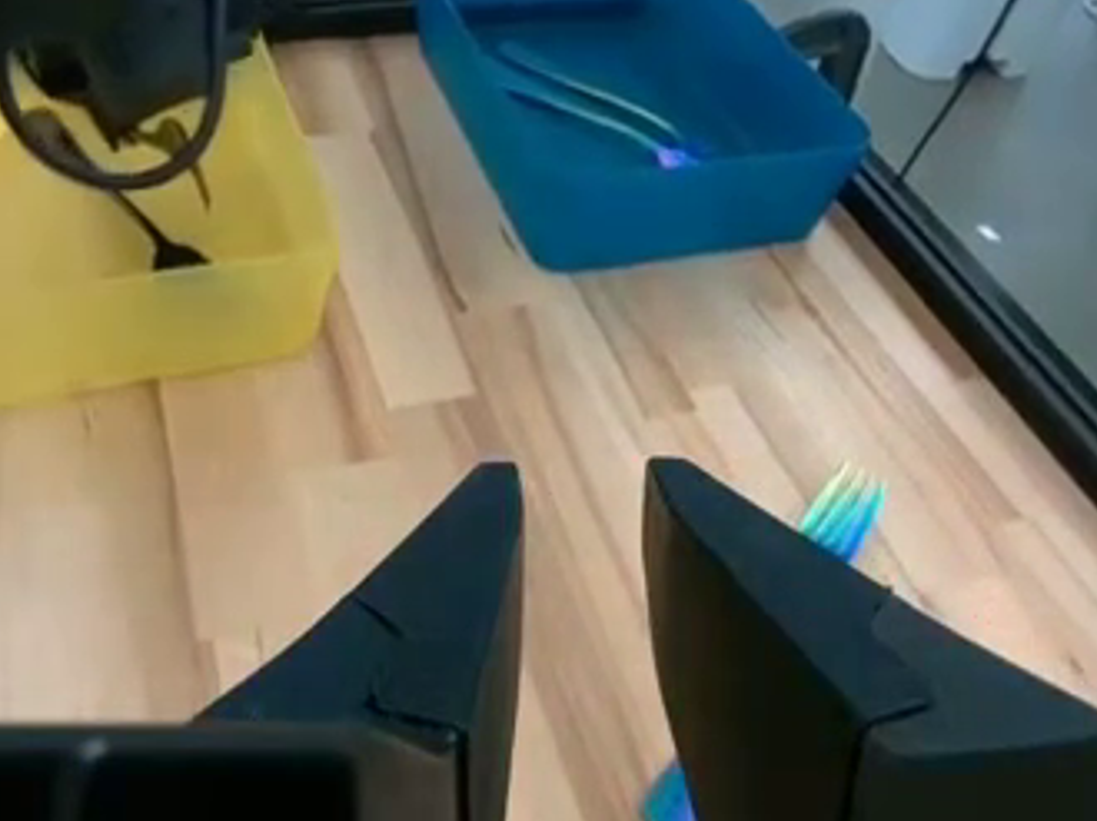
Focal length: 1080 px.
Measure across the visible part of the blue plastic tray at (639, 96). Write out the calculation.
Real size ≈ 21.2 cm
Edges: (449, 102), (831, 91)
Apparent size = √((831 - 449)² + (102 - 91)²) = 382 px
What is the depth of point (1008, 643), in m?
0.43
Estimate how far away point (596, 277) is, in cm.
55.3
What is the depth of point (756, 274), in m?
0.57
